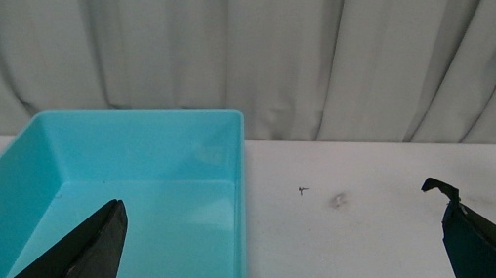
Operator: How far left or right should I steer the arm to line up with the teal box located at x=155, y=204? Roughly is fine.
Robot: Left: 111 millimetres.
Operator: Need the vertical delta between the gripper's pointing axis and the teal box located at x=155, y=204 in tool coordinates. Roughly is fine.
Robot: Down: 248 millimetres.
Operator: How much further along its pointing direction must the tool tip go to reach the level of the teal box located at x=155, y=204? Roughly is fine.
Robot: 274 millimetres.
